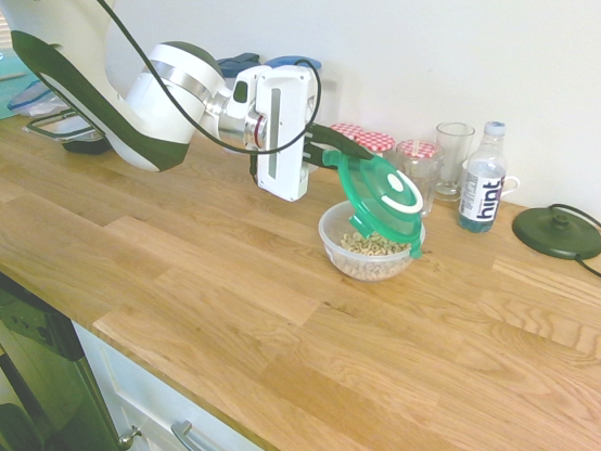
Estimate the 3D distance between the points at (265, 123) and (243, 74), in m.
0.074
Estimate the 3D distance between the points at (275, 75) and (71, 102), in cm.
24.0
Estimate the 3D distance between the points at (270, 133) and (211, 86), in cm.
10.5
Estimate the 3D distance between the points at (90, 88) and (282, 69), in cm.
23.5
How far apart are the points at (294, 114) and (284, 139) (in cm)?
4.3
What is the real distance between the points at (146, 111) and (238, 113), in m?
0.121
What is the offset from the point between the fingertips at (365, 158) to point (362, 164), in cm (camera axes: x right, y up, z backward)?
-0.3, -0.8, 0.2
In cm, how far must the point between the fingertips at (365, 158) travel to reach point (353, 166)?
2.0
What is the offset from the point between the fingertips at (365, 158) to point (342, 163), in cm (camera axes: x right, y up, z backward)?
-3.1, -0.6, -0.6
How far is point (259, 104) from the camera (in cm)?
59.1
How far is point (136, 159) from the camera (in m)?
0.539
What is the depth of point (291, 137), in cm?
60.0
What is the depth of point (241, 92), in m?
0.587
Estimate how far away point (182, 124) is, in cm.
55.4
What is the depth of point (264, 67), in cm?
60.7
